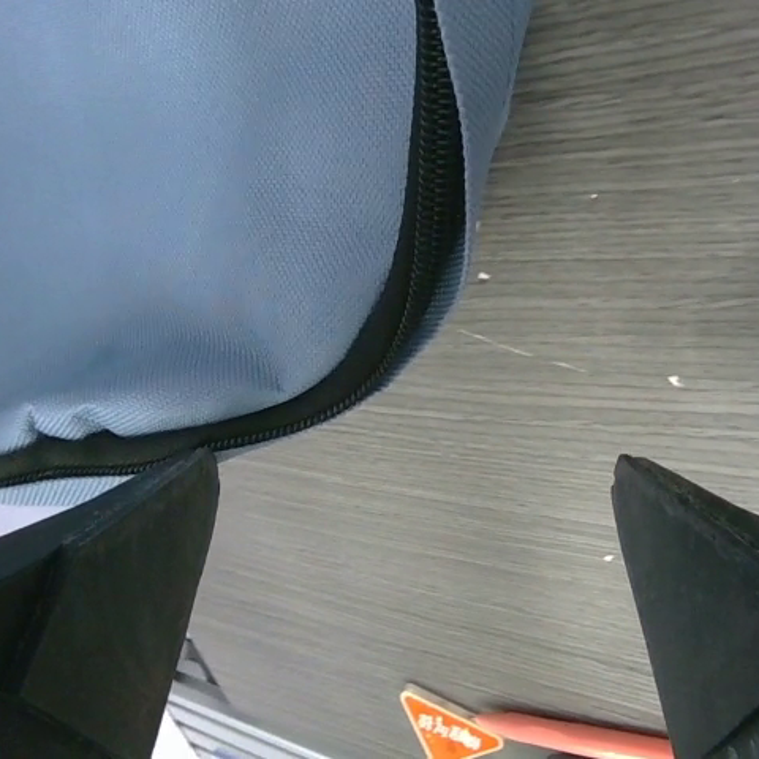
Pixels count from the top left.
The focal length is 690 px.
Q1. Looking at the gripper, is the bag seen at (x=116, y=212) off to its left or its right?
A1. Left

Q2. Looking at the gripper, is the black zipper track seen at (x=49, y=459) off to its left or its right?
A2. Left

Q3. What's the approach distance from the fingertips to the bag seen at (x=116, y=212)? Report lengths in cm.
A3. 6.0 centimeters

